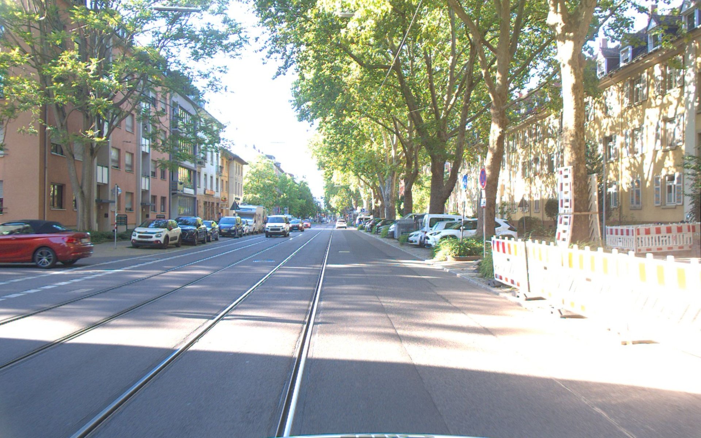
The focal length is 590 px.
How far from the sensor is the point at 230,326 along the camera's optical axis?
27.2 ft

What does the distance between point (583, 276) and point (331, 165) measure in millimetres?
70549

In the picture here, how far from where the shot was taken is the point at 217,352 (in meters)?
6.72

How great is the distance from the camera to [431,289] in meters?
13.3

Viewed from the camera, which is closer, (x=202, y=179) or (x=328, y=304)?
(x=328, y=304)

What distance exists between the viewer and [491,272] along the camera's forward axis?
48.4 feet

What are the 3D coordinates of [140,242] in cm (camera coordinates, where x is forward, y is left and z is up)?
(2991, 1093, -131)

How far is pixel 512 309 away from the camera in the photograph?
10605 millimetres

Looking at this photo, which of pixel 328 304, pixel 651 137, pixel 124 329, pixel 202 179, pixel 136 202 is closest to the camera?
pixel 124 329

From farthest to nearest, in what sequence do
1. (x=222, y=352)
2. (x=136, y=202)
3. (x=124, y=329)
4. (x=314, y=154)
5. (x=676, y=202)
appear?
(x=314, y=154) → (x=136, y=202) → (x=676, y=202) → (x=124, y=329) → (x=222, y=352)

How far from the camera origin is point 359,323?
8.56m

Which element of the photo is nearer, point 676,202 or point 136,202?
point 676,202

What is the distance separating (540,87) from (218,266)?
13234 millimetres

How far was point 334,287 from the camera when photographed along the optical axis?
13.3 meters

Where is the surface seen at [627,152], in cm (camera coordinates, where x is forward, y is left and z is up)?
(3597, -1655, 368)

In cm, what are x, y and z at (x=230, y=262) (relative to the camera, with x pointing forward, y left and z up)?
(2036, 435, -155)

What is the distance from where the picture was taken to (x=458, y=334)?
8028 mm

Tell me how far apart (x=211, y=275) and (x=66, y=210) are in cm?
2220

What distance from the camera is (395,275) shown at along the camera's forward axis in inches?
644

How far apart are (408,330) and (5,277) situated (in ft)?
40.3

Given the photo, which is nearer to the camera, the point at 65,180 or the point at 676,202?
the point at 676,202

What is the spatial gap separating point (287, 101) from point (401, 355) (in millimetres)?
42629

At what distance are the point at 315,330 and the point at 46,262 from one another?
41.6 ft
